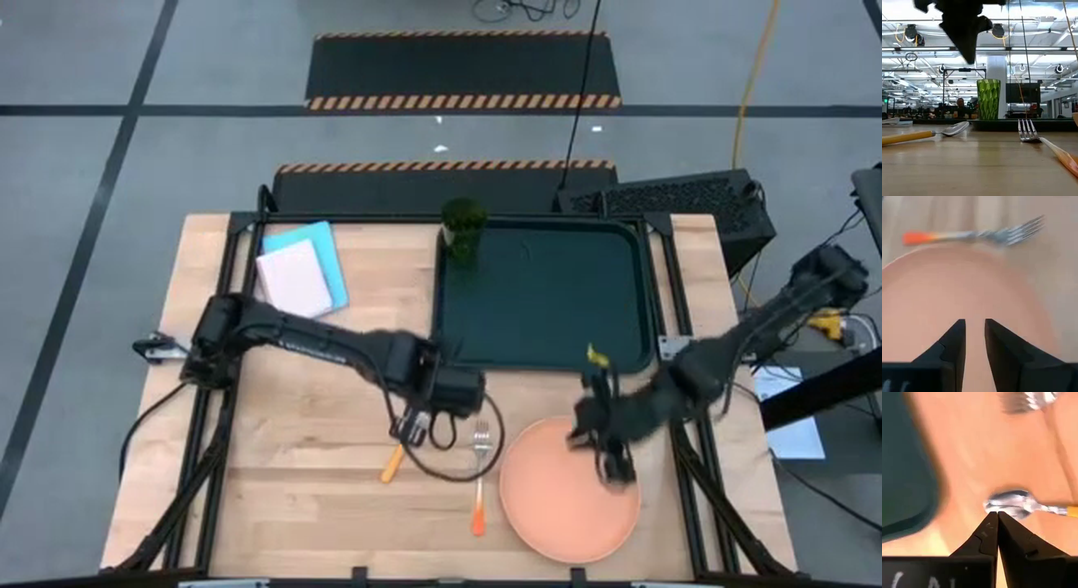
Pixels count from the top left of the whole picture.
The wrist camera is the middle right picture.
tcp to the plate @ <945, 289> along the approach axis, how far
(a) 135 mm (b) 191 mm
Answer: a
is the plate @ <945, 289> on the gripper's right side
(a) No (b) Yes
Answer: a
